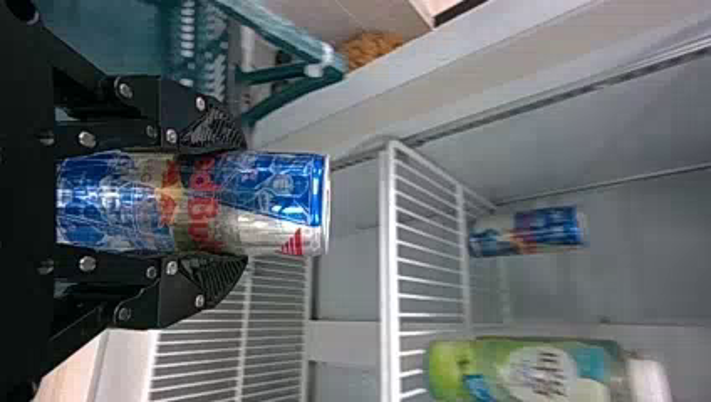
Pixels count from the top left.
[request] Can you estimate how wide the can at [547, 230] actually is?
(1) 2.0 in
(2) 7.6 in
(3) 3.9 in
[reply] (1) 2.0 in
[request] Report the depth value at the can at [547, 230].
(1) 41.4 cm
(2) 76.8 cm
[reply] (1) 41.4 cm
